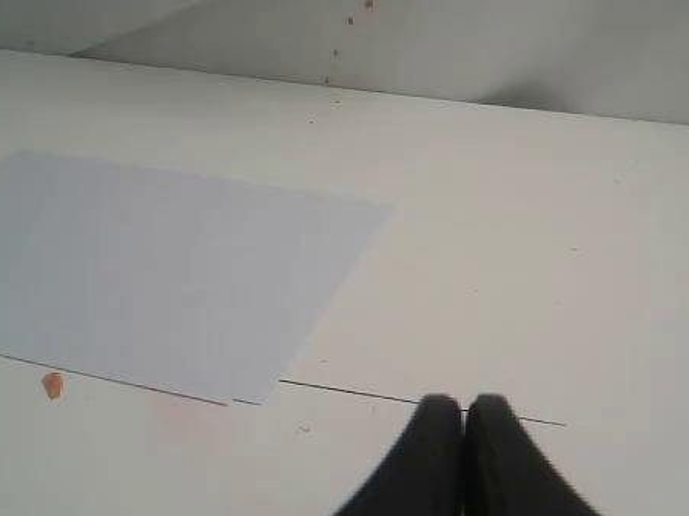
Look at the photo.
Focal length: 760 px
gripper lateral delta to the paper at pixel (145, 271): 18 cm left.
the paper at pixel (145, 271) along-axis offset from the fingertips: 34 cm.
